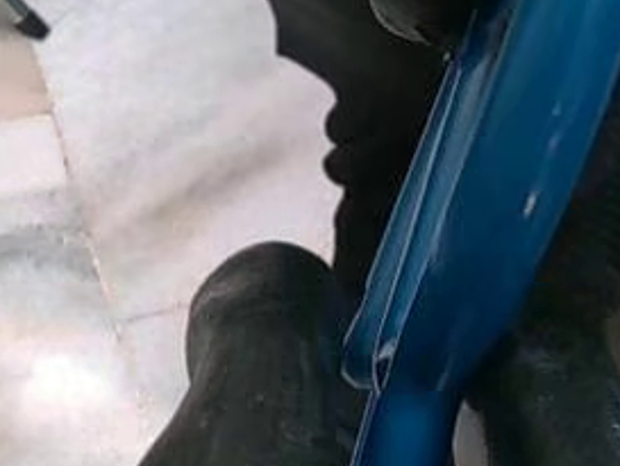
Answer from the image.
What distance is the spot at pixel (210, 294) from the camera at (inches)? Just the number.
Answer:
3.4
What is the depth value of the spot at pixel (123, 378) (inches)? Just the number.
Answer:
34.6
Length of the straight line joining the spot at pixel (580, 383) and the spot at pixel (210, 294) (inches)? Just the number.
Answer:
1.4
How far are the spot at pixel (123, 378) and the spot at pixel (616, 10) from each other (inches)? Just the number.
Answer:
33.6
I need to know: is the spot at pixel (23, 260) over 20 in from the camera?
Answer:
Yes
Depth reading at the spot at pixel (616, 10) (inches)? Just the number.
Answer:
2.5
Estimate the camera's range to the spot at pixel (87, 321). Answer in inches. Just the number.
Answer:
36.1
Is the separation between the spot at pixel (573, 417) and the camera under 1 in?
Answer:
No
